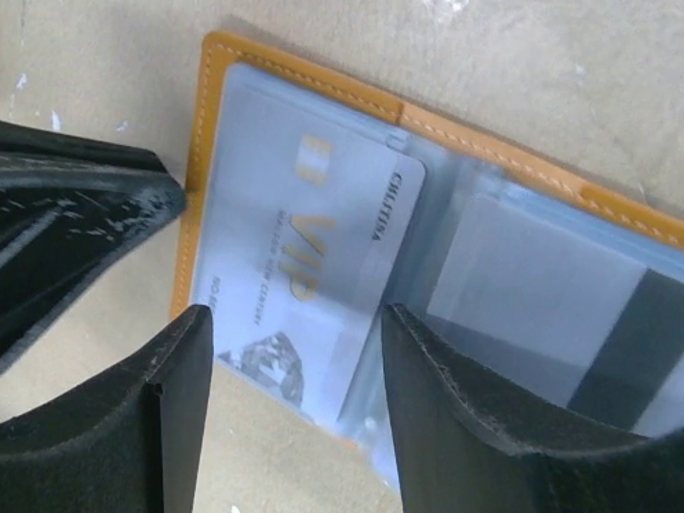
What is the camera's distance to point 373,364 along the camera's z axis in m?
0.158

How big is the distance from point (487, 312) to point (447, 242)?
0.058ft

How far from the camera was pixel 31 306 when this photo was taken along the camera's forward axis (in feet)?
0.496

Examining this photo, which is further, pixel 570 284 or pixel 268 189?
pixel 268 189

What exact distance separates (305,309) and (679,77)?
99 millimetres

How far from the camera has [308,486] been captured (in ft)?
0.671

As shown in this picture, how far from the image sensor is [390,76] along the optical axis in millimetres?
139

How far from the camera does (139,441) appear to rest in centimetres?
8.0

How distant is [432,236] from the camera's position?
137mm

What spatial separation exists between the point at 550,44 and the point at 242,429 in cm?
16.0

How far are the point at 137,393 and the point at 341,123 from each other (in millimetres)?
78

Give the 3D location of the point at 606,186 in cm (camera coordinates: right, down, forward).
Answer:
(5.3, -1.4, 12.4)

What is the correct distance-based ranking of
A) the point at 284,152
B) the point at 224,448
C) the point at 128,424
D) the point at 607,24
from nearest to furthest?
1. the point at 128,424
2. the point at 607,24
3. the point at 284,152
4. the point at 224,448

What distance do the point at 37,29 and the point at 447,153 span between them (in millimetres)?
155

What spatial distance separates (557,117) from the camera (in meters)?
0.124

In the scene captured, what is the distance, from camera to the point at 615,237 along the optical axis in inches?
4.65

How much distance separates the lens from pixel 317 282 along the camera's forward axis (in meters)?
0.156

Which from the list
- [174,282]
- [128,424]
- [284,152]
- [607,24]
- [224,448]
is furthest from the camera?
[224,448]

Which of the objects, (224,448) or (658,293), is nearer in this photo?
(658,293)

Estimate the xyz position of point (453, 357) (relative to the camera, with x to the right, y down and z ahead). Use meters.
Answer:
(0.019, 0.018, 0.106)

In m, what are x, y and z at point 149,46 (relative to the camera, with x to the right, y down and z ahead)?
(-0.058, -0.063, 0.175)

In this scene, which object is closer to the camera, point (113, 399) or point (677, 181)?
point (113, 399)

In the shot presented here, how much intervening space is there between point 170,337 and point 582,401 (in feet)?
0.284
